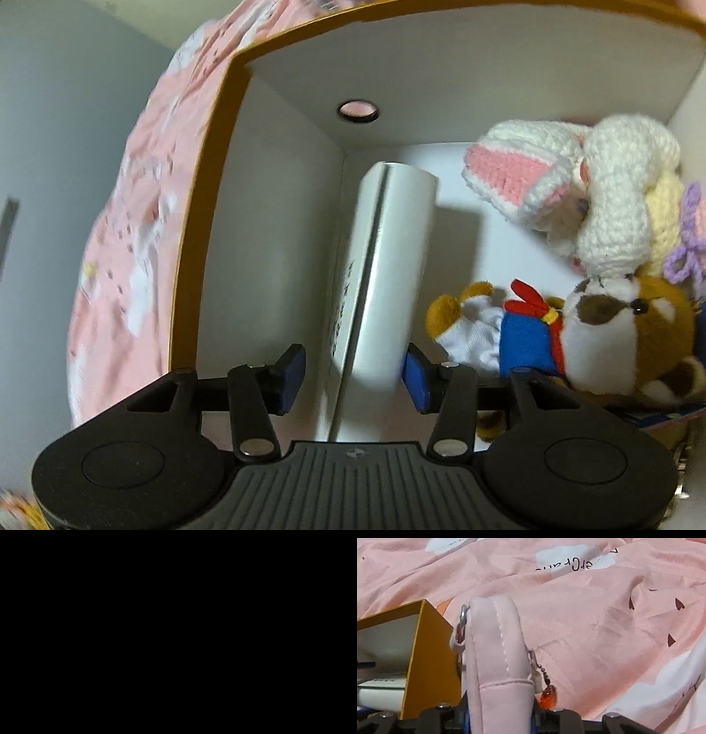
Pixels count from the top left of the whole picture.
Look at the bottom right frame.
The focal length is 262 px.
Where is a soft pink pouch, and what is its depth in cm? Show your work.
Position in the image: (500, 666)
Opposite edges: (463, 684), (531, 679)
Size in pixels = sqrt((531 - 463)^2 + (684 - 679)^2) = 68 px
Real size: about 2.9 cm
Depth = focal length * real size / size in pixels = 262 * 2.9 / 68 = 11.2 cm
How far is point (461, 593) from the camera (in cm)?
41.8
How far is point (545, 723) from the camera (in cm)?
9.7
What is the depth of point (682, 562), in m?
0.338
